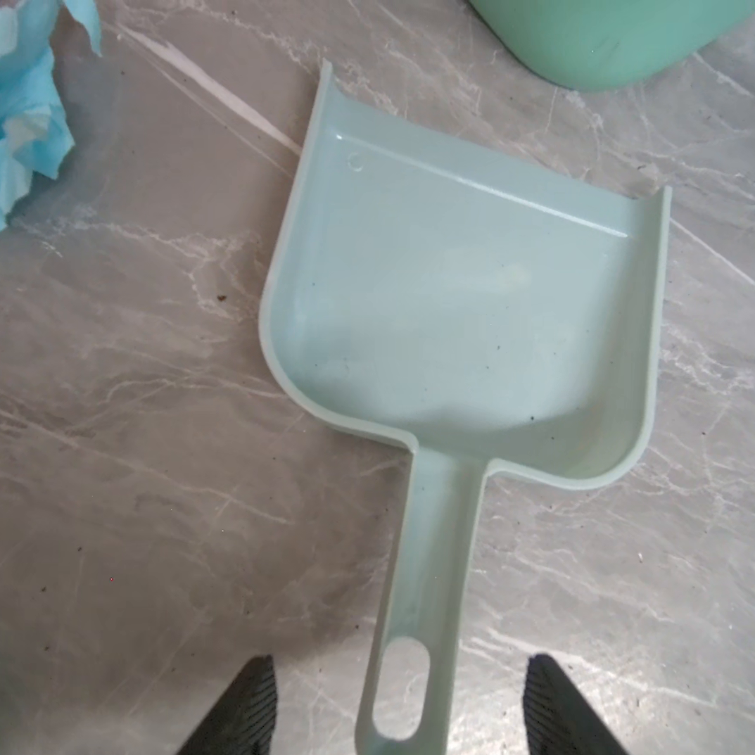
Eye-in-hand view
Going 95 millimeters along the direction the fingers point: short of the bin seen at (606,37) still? yes
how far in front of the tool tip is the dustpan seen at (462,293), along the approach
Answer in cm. 10.5 centimeters
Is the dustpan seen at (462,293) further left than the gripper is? no
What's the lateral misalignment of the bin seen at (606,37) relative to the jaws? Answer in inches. right 2.7 inches
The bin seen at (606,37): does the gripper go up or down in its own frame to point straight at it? up
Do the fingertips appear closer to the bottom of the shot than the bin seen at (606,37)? yes
